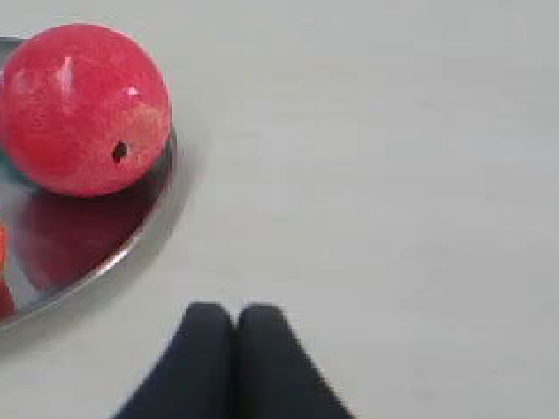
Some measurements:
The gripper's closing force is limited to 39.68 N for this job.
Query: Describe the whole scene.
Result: A shiny, round red object with a small dark spot sits on a round, reflective plate at the left edge of the view. Part of a smaller orange-red object is also visible on the plate. The rest of the pale tabletop is mostly empty, with dark gripper fingers at the bottom.
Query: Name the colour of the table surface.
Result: Off-white
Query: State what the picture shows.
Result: A round red object rests on a shiny plate on a pale table, with a dark gripper reaching in from the bottom.
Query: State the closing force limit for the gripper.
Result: 39.68 N
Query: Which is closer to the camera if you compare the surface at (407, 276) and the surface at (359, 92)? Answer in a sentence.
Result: Weighing the surface at (407, 276) against the surface at (359, 92) for camera distance, the nearer is the surface at (407, 276).
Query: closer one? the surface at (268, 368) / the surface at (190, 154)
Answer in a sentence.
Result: The nearer to the camera, of the surface at (268, 368) and the surface at (190, 154), is the surface at (268, 368).
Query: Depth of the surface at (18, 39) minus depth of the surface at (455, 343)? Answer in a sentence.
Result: Along the viewing axis, the surface at (18, 39) lies beyond the surface at (455, 343) by 15.8 cm.
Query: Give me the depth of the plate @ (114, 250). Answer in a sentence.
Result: The estimated depth of the plate @ (114, 250) from the camera is 39.1 cm.
